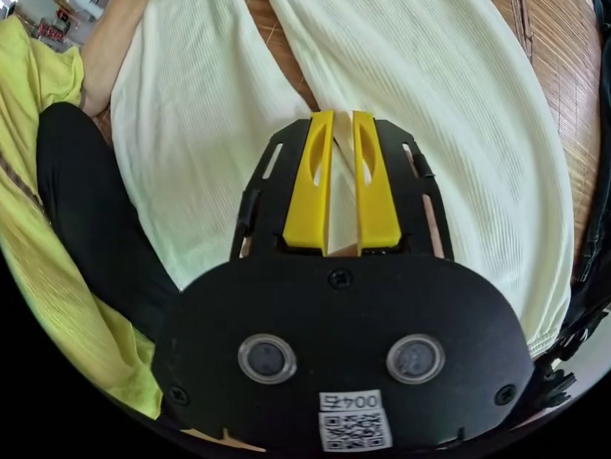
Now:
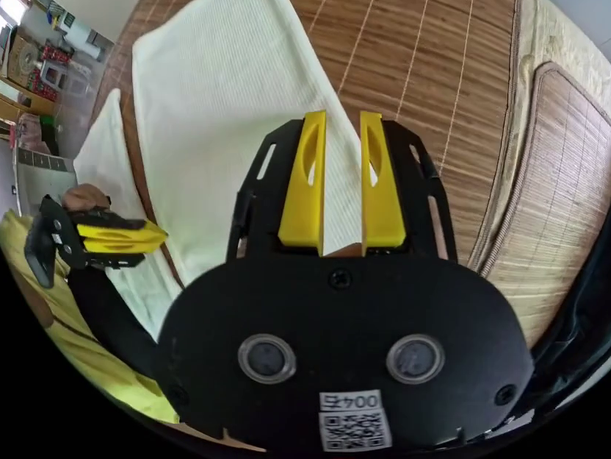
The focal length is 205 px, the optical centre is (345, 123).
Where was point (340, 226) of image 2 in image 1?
out of view
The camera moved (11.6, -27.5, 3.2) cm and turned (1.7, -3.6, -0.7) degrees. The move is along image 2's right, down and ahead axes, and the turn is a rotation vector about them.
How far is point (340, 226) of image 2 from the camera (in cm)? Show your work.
Match in image 1: out of view, so can't triangulate
Estimated depth: about 15.6 cm
